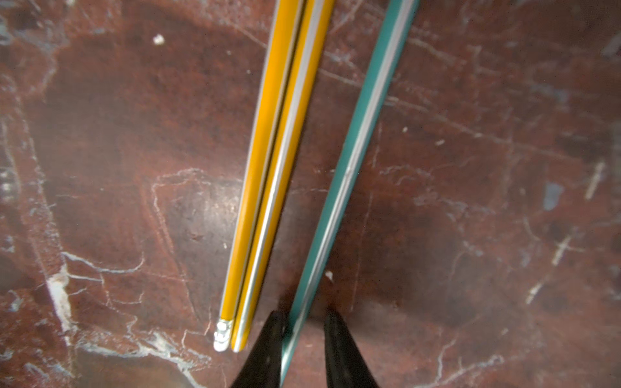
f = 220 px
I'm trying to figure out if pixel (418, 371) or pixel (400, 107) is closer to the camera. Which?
Pixel (400, 107), it seems.
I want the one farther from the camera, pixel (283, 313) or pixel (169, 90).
Pixel (283, 313) is further.
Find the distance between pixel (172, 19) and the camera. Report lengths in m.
Somewhere near 0.068 m.
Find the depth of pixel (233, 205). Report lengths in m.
I'd say 0.085 m.
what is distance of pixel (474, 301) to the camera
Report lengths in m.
Maybe 0.085 m.
